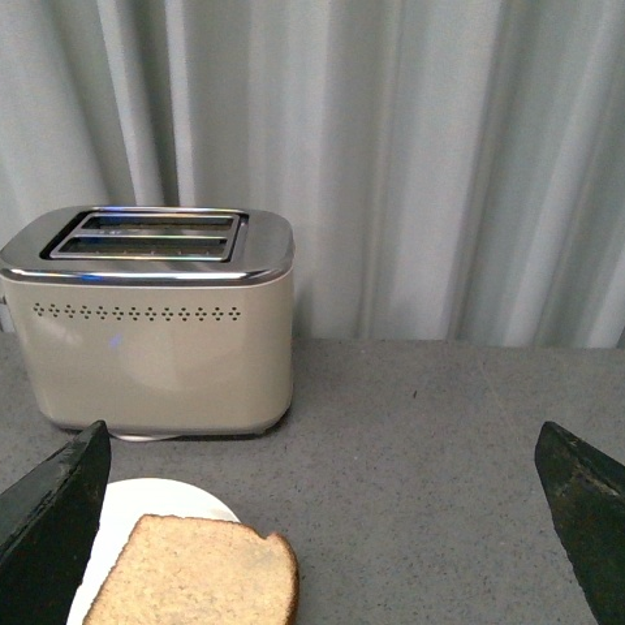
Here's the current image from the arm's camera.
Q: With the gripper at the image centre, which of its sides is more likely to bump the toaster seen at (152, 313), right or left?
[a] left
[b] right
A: a
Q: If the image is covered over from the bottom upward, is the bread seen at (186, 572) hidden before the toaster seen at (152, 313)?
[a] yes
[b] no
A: a
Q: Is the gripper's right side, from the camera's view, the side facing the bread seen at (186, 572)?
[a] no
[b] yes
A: a
